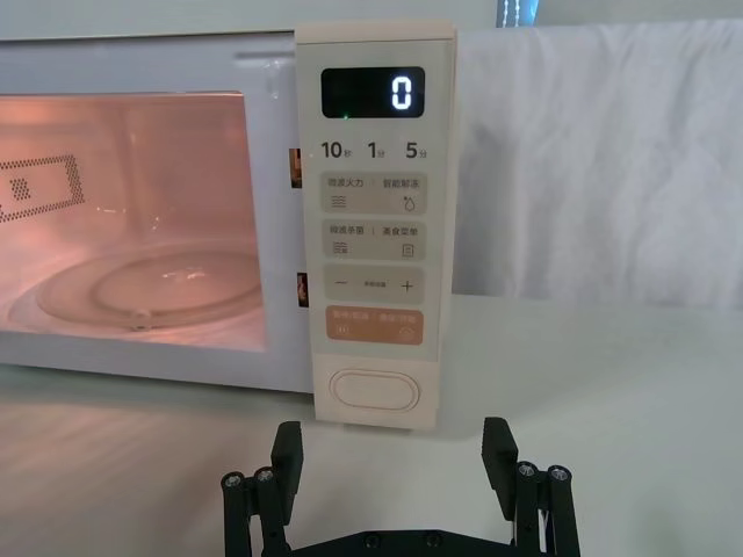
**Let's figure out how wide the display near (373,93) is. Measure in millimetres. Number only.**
24

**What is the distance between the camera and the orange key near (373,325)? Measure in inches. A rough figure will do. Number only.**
11

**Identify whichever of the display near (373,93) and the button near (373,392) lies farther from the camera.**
button

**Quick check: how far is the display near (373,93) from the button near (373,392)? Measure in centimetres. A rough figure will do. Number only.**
18

